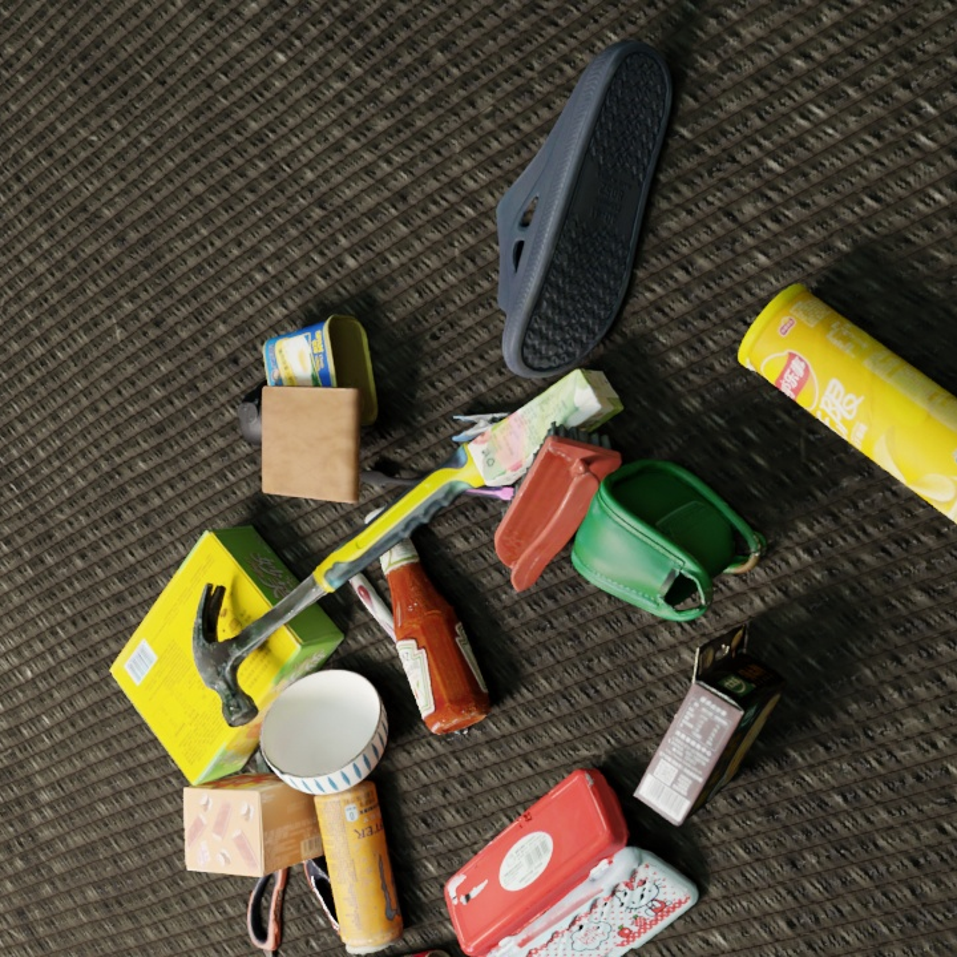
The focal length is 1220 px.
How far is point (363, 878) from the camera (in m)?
1.10
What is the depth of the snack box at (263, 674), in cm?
119.4
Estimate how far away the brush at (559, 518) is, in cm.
98.2
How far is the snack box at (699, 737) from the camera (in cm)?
91.2
